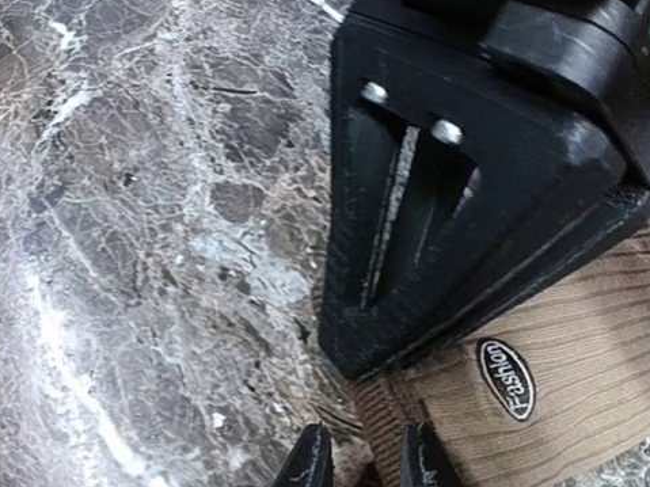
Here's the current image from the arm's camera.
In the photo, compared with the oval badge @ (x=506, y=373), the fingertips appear lower.
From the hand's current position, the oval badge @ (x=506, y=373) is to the right.
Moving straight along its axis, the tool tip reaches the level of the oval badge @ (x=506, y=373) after 0.03 m.
